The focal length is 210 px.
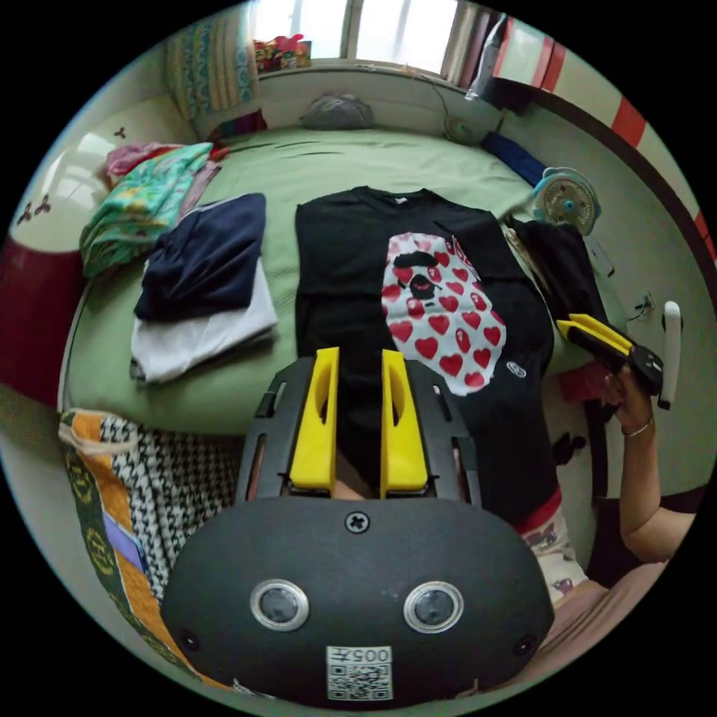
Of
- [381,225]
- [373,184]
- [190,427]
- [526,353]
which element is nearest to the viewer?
[190,427]

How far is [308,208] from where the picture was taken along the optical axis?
0.37 meters

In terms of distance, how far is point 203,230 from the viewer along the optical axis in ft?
0.92

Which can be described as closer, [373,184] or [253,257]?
[253,257]

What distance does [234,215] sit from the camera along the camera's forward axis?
0.30 meters

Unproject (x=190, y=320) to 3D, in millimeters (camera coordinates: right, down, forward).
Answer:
(-274, -67, 263)

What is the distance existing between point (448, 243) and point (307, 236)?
283mm

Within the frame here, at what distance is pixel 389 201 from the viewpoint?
407mm

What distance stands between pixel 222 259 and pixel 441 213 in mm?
486

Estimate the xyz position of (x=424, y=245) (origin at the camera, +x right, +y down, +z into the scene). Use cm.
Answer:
(12.2, -22.9, 36.0)

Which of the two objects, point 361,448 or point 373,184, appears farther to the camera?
point 373,184

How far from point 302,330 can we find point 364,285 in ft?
0.41

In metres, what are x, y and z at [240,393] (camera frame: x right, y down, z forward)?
(-0.178, 0.044, 0.274)

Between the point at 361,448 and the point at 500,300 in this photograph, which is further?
the point at 500,300

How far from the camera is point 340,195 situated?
39.5 centimetres

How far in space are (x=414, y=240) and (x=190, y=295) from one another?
1.357 feet

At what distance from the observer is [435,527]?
0.146 ft

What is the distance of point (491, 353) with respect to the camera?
0.32m

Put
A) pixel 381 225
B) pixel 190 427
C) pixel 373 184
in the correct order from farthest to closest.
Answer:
1. pixel 373 184
2. pixel 381 225
3. pixel 190 427

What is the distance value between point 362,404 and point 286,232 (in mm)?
350

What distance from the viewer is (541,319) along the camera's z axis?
342mm

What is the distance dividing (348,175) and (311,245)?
347mm

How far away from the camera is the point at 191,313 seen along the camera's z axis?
261 mm
